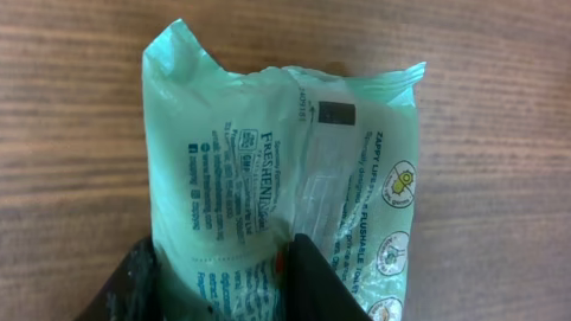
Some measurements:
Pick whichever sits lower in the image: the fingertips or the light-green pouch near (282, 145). The fingertips are lower in the image.
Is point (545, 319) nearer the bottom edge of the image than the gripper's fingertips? Yes.
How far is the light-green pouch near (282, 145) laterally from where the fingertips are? From here, 0.012 m right.
